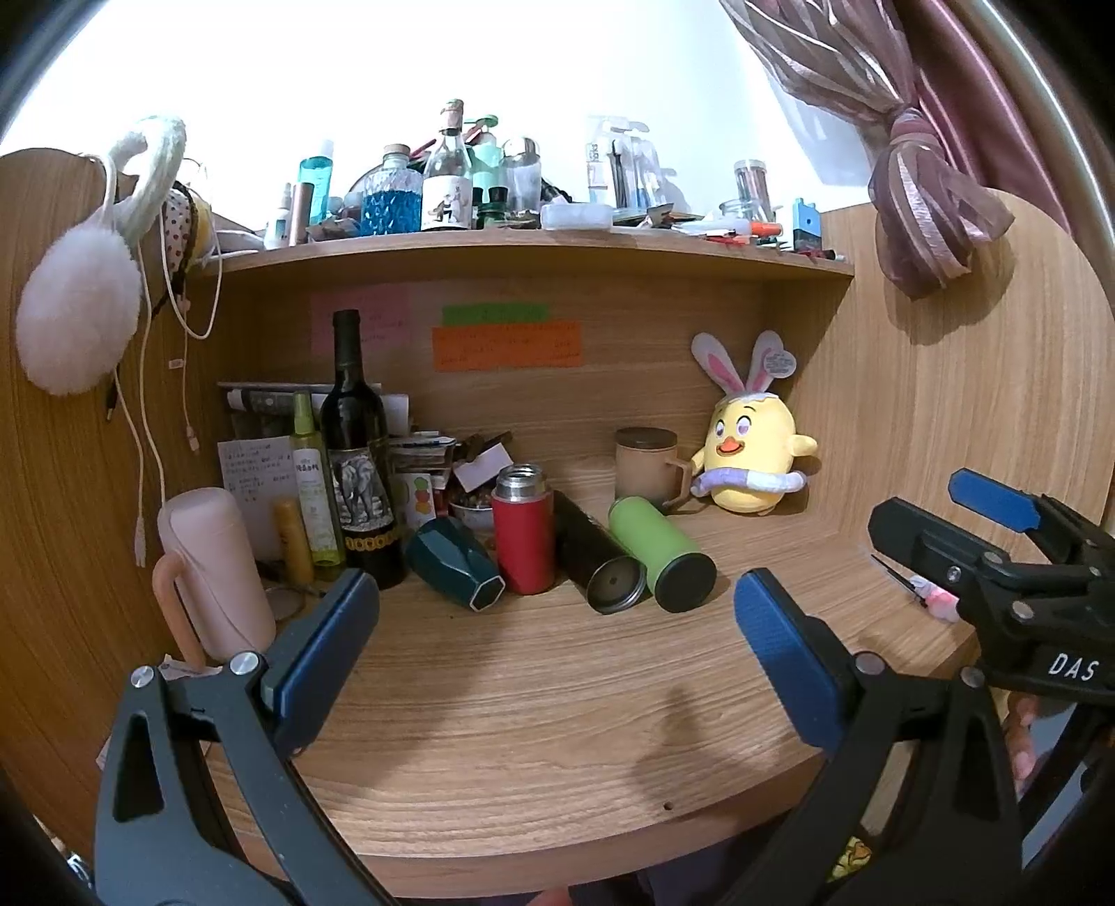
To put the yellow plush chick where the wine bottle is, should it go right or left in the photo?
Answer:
left
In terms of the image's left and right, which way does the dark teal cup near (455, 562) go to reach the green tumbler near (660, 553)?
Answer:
right
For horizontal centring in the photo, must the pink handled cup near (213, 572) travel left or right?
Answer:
right
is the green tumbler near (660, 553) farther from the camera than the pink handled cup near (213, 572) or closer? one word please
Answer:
farther
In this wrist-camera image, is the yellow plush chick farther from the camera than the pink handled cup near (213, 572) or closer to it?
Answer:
farther
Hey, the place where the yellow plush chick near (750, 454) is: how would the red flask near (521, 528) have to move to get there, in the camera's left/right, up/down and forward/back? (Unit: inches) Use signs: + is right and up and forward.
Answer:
+11.8, +2.8, +5.6
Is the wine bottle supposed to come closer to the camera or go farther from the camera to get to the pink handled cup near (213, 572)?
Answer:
closer
